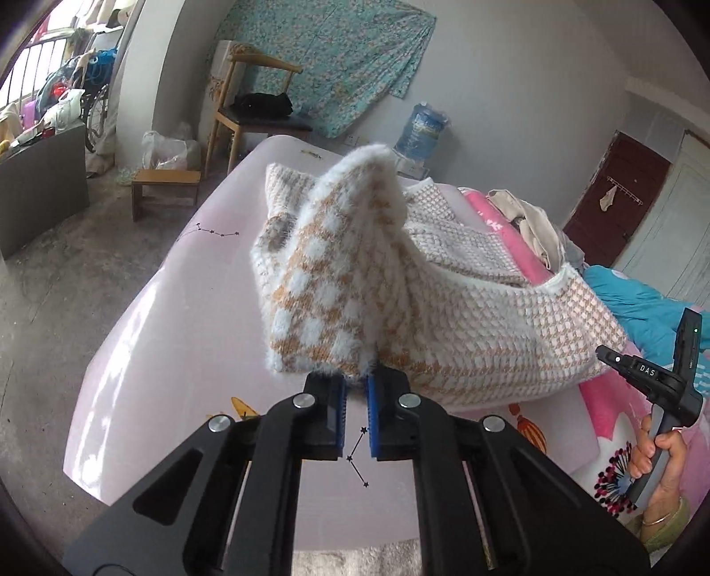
Pixel 214,397 is how far from the camera in cm? Format: JSON
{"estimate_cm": 16.1}
Camera-to-pixel 163,323 range in cm? Format: JSON
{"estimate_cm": 18.2}
please estimate depth for pixel 359,65
Answer in cm. Format: JSON
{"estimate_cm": 136.9}
Pixel 488,424 vs pixel 453,159, which is nearer the lens? Format: JSON
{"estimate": "pixel 488,424"}
